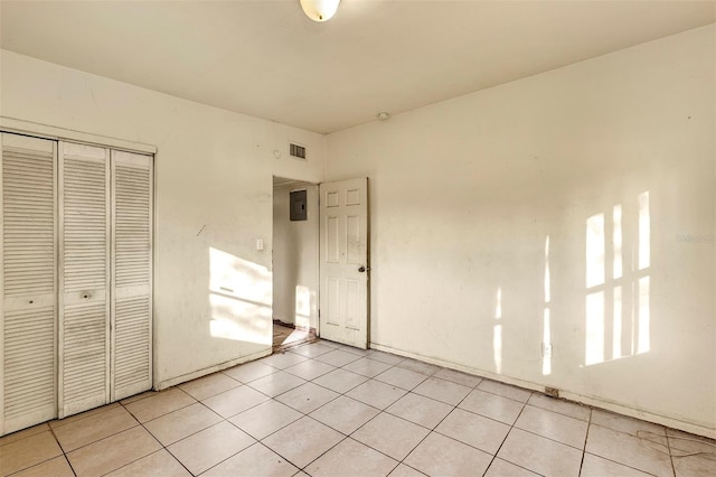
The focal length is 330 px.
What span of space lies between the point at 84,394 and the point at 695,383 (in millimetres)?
4637

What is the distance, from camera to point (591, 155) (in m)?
2.72

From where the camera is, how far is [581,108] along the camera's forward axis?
276cm

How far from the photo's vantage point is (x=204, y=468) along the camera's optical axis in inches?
80.0

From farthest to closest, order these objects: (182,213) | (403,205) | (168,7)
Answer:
(403,205) > (182,213) > (168,7)

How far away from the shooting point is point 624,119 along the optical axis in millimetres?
2586

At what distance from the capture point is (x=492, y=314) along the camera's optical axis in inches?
127

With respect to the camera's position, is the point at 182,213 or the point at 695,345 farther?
the point at 182,213

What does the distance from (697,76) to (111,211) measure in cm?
463

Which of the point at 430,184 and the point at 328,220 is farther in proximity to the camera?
the point at 328,220

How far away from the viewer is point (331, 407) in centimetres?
275

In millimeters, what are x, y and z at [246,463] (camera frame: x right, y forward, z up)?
(-695, 2078, -1400)

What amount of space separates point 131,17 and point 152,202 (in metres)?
1.53

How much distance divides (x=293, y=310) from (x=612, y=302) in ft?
13.1

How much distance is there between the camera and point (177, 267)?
3227 millimetres

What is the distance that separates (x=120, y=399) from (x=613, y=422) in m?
4.01

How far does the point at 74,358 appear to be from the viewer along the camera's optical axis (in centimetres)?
268

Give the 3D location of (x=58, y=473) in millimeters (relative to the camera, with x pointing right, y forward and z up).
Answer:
(-1803, 2006, -1412)

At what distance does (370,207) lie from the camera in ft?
13.7

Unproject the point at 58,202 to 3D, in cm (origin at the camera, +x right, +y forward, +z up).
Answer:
(-235, 261, 29)

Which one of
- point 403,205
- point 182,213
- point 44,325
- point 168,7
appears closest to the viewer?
point 168,7

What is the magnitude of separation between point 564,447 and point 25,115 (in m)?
4.47
